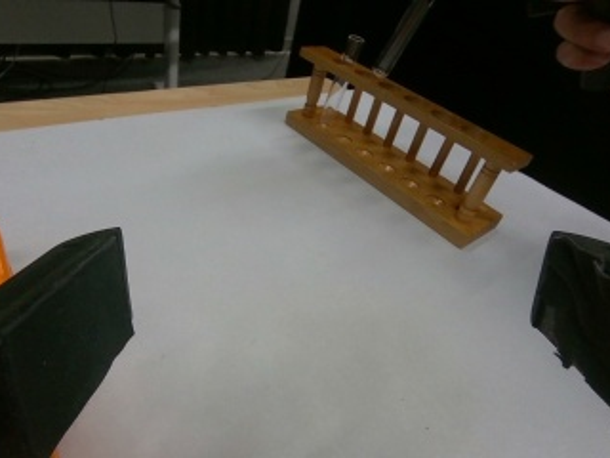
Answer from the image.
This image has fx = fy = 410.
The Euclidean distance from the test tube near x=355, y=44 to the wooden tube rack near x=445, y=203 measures 7 inches.
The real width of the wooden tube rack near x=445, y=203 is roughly 3 inches.
